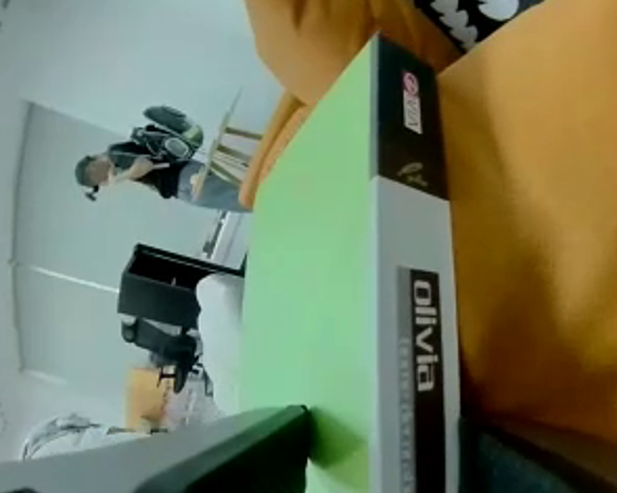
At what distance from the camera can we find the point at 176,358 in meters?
3.051

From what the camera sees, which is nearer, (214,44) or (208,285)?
(208,285)

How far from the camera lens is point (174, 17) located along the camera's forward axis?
2.001m

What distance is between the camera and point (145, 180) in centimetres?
179.9

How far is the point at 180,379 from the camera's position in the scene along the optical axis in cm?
302.1

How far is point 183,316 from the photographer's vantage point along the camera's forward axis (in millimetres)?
2073

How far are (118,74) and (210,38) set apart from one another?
2.410 ft

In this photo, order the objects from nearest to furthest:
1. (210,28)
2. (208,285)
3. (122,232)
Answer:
(208,285) → (210,28) → (122,232)

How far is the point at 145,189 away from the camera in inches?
112.04

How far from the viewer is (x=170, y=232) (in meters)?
3.132

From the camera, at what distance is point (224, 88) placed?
2.346 metres

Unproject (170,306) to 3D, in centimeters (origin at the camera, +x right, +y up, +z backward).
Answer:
(-90.0, -37.2, -202.6)

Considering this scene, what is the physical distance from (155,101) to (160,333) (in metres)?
2.059

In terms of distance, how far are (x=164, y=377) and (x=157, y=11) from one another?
319.5 cm

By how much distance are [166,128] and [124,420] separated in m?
3.379

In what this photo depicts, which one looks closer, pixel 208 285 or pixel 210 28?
pixel 208 285

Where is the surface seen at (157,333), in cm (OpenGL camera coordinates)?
(-149.4, -82.0, -301.2)
